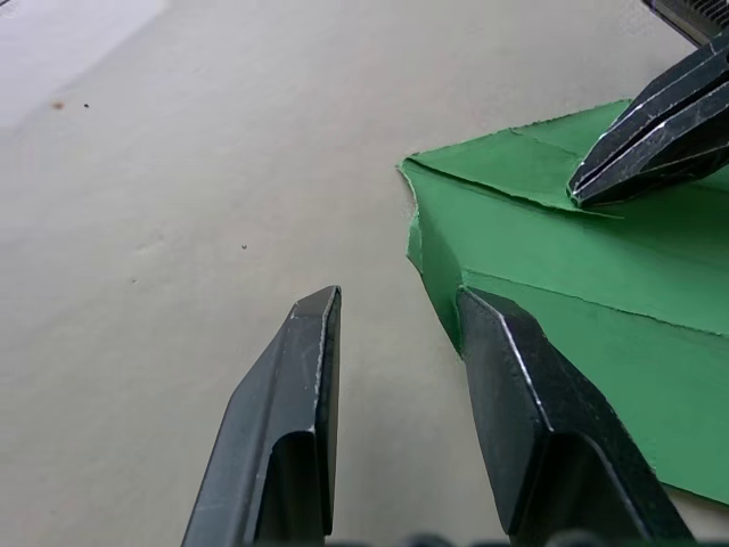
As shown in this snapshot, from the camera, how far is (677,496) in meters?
0.102

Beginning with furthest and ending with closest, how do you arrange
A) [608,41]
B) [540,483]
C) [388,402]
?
[608,41], [388,402], [540,483]

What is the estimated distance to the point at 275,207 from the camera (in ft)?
0.461

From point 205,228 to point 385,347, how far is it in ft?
0.213

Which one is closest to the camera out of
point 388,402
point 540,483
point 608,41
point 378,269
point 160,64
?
point 540,483

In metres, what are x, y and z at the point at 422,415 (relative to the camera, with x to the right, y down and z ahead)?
(0.014, 0.035, 0.109)

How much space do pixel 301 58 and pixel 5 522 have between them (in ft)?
0.554

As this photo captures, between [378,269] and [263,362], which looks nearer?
[263,362]

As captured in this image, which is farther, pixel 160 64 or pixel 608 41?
pixel 608 41

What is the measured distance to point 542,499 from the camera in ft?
0.205

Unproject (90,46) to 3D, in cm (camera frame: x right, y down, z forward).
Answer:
(-10.8, -8.8, 17.4)

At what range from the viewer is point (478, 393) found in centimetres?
8.1

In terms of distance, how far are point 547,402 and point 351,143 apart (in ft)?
0.386

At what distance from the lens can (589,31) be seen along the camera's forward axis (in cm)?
20.5

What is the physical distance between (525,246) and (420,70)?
9.0 cm

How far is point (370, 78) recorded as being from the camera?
0.174 meters

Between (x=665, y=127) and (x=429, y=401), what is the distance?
0.105 meters

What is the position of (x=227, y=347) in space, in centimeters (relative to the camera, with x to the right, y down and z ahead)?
(-3.6, 2.0, 11.7)

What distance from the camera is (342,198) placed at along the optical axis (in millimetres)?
144

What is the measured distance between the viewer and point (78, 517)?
0.095 m

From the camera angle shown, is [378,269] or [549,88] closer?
[378,269]

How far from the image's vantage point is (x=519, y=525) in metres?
0.066

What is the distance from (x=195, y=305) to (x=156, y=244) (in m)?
0.025
